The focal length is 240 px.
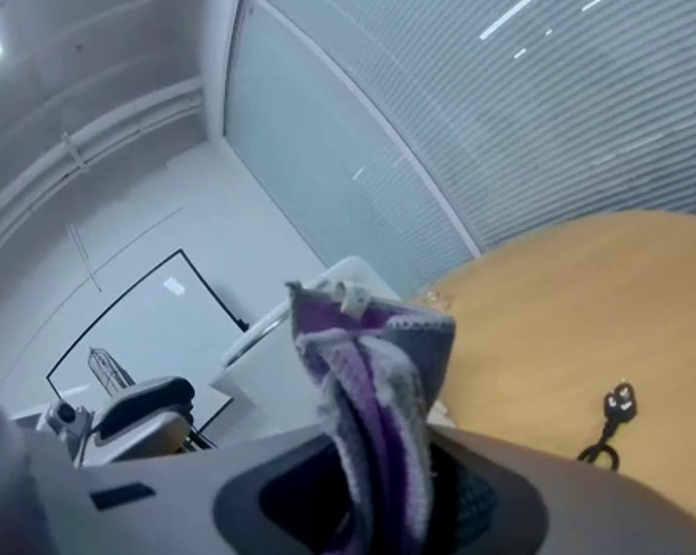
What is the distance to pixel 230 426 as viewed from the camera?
1.433 metres

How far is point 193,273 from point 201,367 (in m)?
0.564

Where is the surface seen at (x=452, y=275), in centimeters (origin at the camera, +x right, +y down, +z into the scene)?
(36.6, -1.2, 79.7)

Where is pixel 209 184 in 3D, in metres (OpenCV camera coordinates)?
(-1.111, -0.749, 1.806)

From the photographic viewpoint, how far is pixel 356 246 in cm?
134.8

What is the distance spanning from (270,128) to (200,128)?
122.3 cm

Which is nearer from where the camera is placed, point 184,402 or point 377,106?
point 184,402

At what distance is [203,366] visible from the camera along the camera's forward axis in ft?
4.310

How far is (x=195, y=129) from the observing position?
189.4 cm

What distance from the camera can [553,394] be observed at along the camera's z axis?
0.194 metres

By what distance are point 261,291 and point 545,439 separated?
5.697 ft

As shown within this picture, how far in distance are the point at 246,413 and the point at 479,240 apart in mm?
1739

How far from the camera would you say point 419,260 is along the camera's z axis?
1.058 m

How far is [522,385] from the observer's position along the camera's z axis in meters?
0.239

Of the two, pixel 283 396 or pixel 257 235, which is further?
pixel 257 235

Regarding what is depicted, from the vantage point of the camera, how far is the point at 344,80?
776 millimetres

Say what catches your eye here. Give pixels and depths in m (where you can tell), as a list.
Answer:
- cloth (369, 437): 0.063 m
- cord (615, 412)

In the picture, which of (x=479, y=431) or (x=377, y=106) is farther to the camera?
(x=377, y=106)
